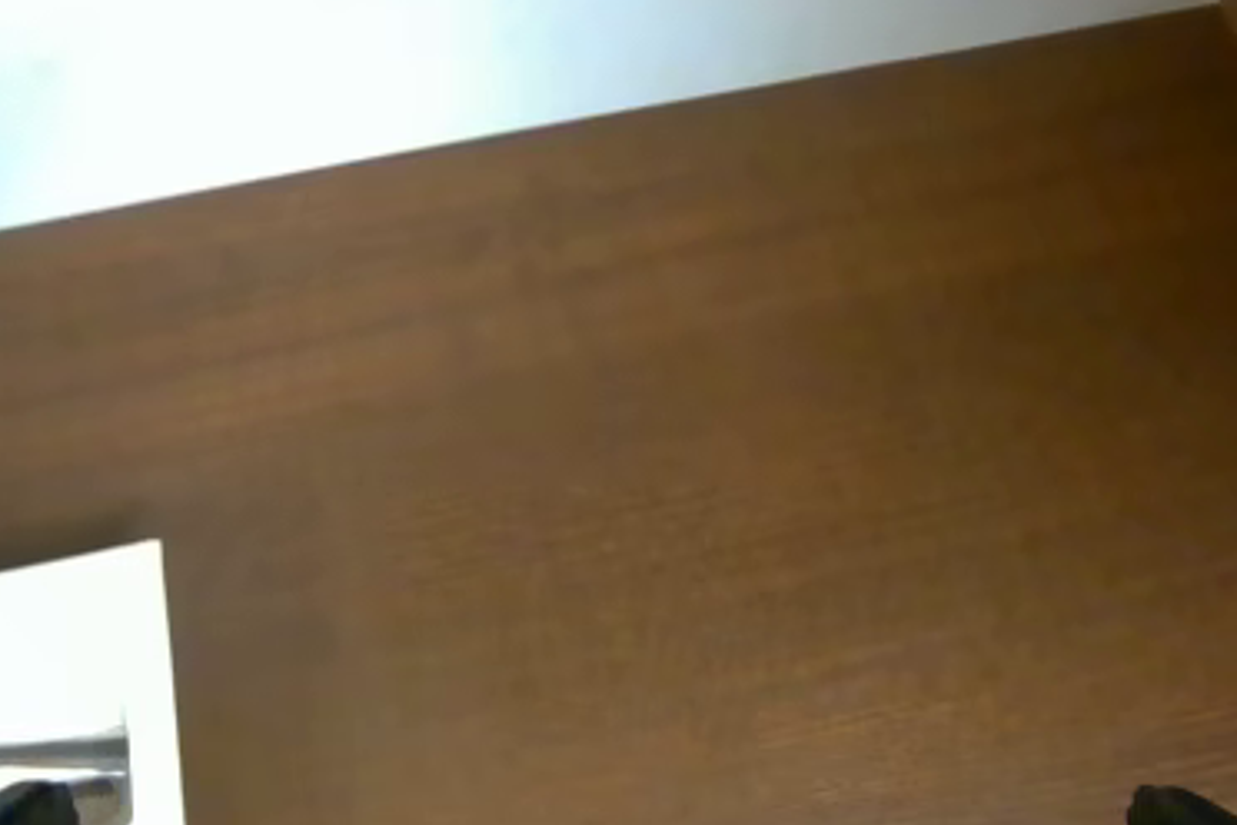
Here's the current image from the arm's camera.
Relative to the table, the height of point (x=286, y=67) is 8 cm.
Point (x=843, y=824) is 0 cm above the table.
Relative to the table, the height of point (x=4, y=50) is 12 cm.
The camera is 47 cm above the table.
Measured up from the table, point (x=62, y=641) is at 3 cm.
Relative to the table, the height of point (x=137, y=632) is 5 cm.
